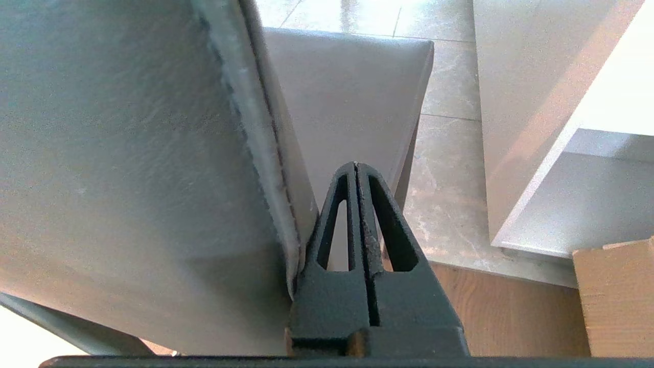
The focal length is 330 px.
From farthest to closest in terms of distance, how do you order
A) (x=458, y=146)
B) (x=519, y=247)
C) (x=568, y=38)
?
(x=458, y=146) → (x=519, y=247) → (x=568, y=38)

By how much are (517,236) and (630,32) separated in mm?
474

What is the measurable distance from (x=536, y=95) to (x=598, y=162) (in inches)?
16.67

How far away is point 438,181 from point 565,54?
528 millimetres

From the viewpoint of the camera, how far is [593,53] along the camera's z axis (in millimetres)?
435

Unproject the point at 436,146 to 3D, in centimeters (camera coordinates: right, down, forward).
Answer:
(35.6, -12.9, 110.6)

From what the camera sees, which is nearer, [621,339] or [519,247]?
[621,339]

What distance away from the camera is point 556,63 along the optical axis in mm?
551

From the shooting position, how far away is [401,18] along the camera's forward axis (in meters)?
1.769

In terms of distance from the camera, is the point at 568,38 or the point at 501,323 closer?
the point at 568,38

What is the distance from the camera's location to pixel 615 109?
45.1 cm

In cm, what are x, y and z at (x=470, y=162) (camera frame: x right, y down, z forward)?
(44.9, -7.4, 105.2)

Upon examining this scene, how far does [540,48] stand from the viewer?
63.2cm

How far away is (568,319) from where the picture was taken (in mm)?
730

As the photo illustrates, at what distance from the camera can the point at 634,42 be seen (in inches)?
14.64

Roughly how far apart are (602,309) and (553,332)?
0.174 m

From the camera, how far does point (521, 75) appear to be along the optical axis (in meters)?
0.724

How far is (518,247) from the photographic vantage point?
71.9cm

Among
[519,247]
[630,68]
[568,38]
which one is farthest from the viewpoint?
[519,247]

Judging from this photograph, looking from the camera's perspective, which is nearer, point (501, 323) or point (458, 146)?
point (501, 323)

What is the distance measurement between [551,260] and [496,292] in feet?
0.577

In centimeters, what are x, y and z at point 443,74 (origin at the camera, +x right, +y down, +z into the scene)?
(48.1, -46.8, 138.7)

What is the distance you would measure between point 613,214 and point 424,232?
43.3cm
